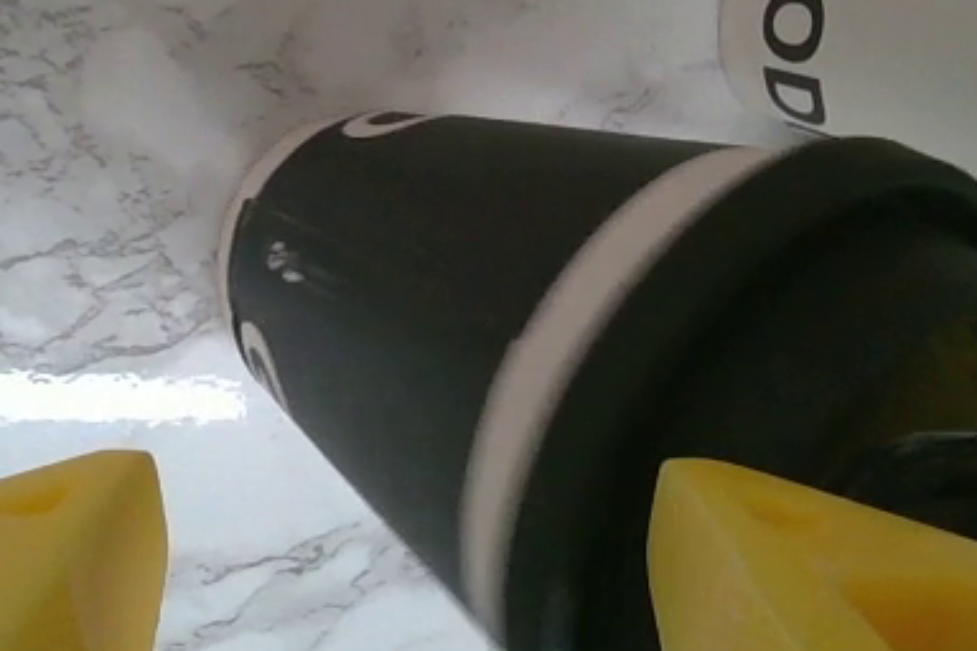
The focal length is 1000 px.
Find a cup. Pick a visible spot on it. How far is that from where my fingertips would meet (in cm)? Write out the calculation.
Where the fingertips would meet: pixel (411, 508), depth ≈ 9.5 cm
Cup: pixel (510, 316), depth ≈ 12.0 cm
Forward = object depth - fingertip depth = 12.0 - 9.5 = 2.5 cm
Right of the fingertips ≈ 1.2 cm
Down from the fingertips ≈ -1.6 cm
Straight-line distance = √(forward² + right² + down²) = √(2.5² + 1.2² + (-1.6)²) = 3.2 cm
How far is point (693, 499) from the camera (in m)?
0.08
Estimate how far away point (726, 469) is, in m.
0.09
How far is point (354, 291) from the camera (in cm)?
14.9
